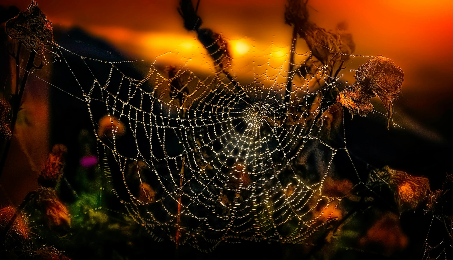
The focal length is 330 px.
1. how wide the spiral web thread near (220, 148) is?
Around 0.214 metres.
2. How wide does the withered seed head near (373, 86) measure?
Around 0.047 metres.
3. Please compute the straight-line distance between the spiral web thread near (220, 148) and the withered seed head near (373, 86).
Around 0.123 metres.
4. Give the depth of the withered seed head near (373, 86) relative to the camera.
Around 0.242 metres.
